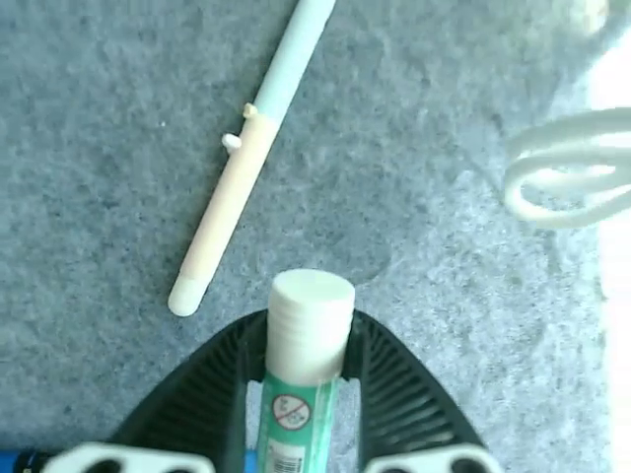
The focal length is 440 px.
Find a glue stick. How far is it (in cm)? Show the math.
Position in the image: (311, 296)
Edge pixels: (266, 369), (339, 375)
Size in the image = √((339 − 266)² + (375 − 369)²) = 73 px
Physical size ≈ 1.9 cm
Depth = focal length × physical size ÷ size in the image = 440 × 1.9 ÷ 73 = 11.5 cm
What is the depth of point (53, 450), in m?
0.170
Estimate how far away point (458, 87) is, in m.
0.178
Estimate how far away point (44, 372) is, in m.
0.167
